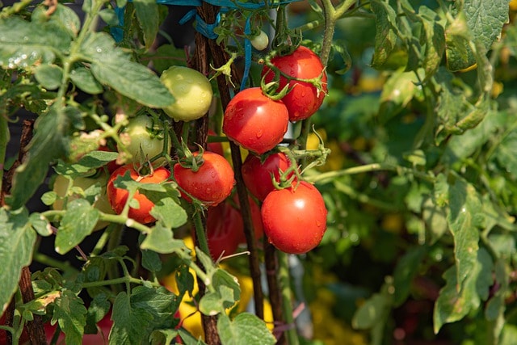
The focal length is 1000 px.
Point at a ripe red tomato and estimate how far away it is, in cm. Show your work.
Pixel: (300, 90)
Edge pixels: (294, 51), (307, 117)
Size in the image = sqrt((307 - 294)^2 + (117 - 51)^2) = 67 px
True size ≈ 5.7 cm
Distance = focal length * true size / size in the image = 1000 * 5.7 / 67 = 85.1 cm
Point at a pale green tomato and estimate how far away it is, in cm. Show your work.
Pixel: (83, 186)
Edge pixels: (54, 183), (114, 211)
Size in the image = sqrt((114 - 54)^2 + (211 - 183)^2) = 66 px
True size ≈ 5.7 cm
Distance = focal length * true size / size in the image = 1000 * 5.7 / 66 = 86.4 cm
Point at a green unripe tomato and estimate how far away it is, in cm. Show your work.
Pixel: (187, 93)
Edge pixels: (177, 66), (196, 118)
Size in the image = sqrt((196 - 177)^2 + (118 - 66)^2) = 55 px
True size ≈ 4.4 cm
Distance = focal length * true size / size in the image = 1000 * 4.4 / 55 = 80.0 cm
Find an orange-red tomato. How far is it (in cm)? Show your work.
Pixel: (141, 199)
Edge pixels: (116, 212), (159, 167)
Size in the image = sqrt((159 - 116)^2 + (212 - 167)^2) = 62 px
True size ≈ 4.9 cm
Distance = focal length * true size / size in the image = 1000 * 4.9 / 62 = 79.0 cm
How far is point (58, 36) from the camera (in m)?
0.71
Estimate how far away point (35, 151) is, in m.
0.69
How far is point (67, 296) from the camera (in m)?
0.81
